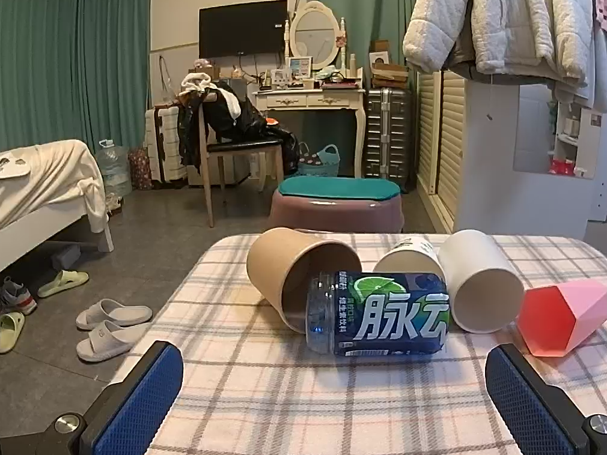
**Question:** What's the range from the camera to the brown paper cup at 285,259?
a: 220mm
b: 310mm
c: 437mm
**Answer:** b

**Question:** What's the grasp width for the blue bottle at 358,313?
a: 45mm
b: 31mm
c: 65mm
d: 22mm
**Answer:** c

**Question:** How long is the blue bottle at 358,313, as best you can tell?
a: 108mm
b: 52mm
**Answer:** a

